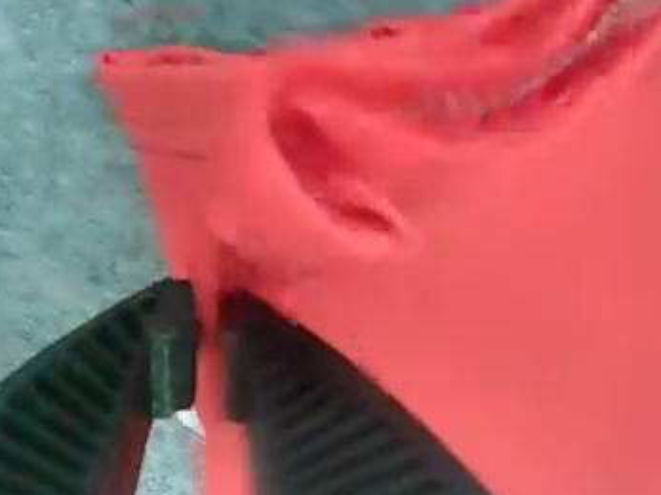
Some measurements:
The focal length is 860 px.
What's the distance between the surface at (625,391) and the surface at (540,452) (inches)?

Looks like 0.9 in.

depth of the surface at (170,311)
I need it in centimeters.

Estimated at 12.6 cm.

